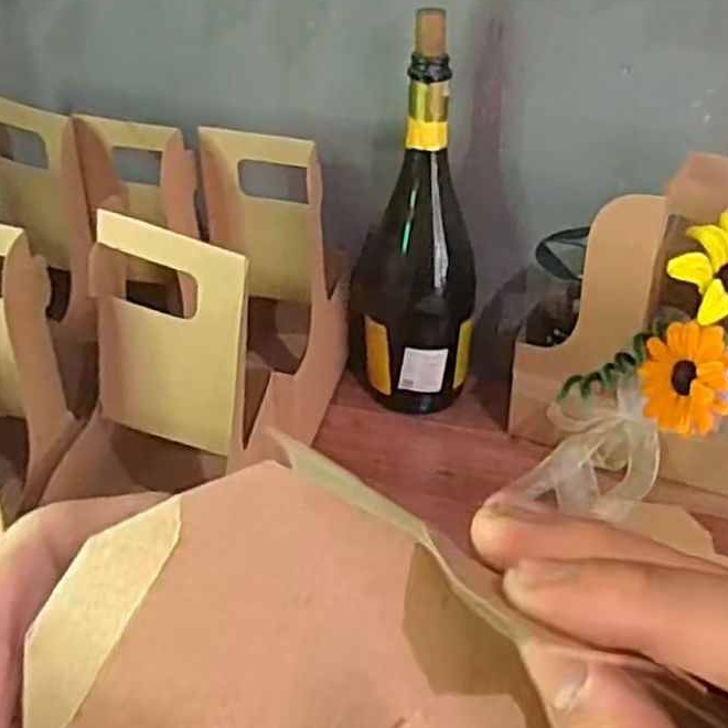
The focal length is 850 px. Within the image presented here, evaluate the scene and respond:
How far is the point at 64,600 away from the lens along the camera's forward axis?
0.174m

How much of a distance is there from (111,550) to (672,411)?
1.467 ft

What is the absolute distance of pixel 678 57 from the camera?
592mm

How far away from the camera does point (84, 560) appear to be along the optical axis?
0.580ft

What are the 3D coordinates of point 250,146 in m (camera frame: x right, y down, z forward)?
(-0.080, -0.160, 0.616)

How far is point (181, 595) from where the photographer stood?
171 millimetres

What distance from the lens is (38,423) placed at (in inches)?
19.20

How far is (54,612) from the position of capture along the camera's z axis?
17.3cm

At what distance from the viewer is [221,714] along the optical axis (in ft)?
0.544

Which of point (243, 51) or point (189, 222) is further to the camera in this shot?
point (243, 51)

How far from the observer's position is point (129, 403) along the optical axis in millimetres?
513

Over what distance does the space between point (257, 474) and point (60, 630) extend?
0.149ft

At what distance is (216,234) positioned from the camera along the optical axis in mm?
652

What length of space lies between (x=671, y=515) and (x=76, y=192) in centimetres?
49.6

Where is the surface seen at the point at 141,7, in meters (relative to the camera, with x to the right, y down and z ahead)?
(-0.180, -0.295, 0.699)

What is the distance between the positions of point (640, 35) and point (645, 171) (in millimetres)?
103

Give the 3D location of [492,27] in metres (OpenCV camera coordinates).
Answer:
(0.098, -0.256, 0.620)

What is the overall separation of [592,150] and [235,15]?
30.8cm

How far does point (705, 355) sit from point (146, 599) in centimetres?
44.6
